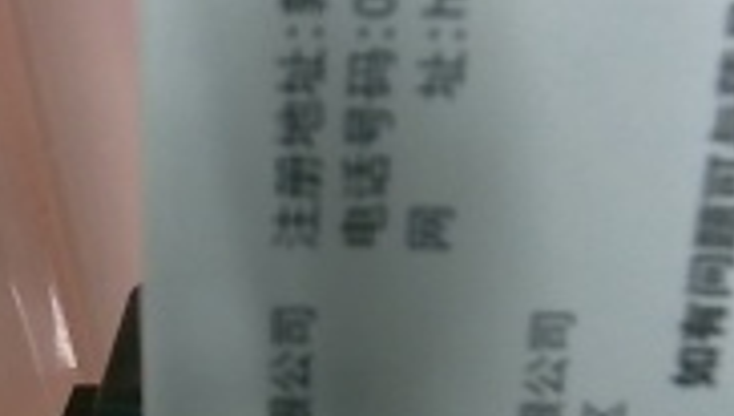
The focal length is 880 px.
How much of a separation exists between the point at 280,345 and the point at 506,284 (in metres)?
0.014

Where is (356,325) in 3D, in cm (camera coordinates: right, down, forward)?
(-0.1, 0.7, 5.4)

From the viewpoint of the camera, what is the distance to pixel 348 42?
5.0cm

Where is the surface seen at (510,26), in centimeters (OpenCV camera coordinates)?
(0.8, -1.0, 5.1)

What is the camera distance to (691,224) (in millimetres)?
55

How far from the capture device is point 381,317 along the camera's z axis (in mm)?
54

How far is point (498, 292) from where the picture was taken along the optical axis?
5.4 centimetres

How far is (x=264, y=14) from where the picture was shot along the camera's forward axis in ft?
0.163

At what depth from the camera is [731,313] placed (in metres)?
0.056

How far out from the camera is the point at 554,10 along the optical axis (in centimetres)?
5.1

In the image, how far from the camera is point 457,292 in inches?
2.13

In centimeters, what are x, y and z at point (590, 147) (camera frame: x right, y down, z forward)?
(1.3, -0.3, 5.3)

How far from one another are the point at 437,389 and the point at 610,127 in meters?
0.019

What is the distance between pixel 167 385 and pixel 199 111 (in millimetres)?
17

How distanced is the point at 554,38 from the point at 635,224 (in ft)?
0.039

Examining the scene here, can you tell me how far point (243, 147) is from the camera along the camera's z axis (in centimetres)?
5.1
